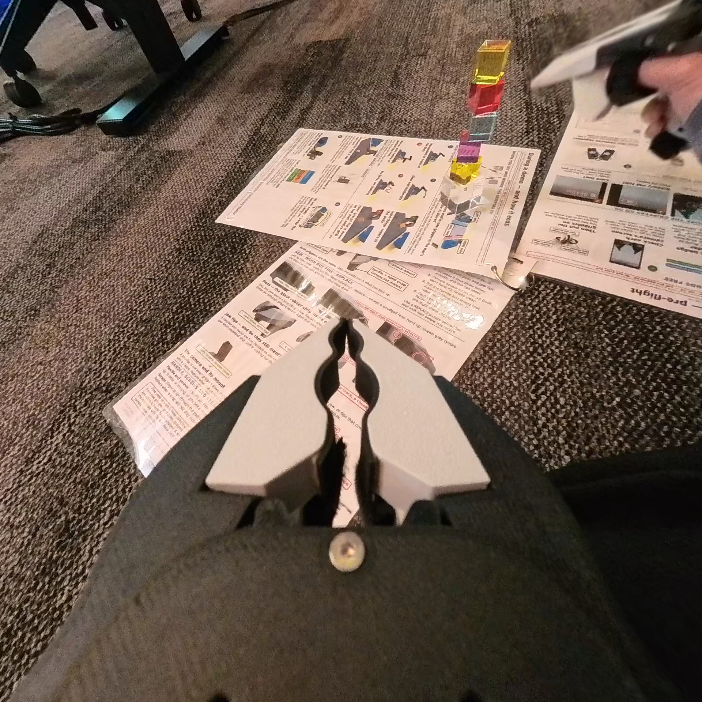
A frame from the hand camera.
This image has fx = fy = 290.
1. Compute the norm of the vector from the surface at 71,146 to the surface at 682,497.
about 117.7 cm
2. What is the depth value of the surface at 682,497?
about 21.5 cm
3. Depth to the surface at 154,85, please.
about 72.4 cm
